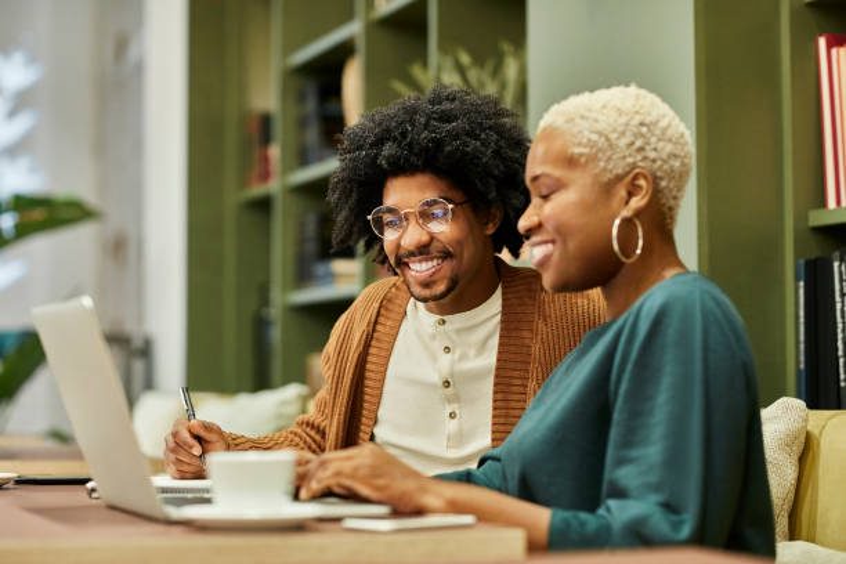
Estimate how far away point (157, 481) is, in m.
1.366
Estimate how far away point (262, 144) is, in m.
4.867
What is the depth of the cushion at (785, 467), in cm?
179.6
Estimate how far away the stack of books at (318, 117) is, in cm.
426.2
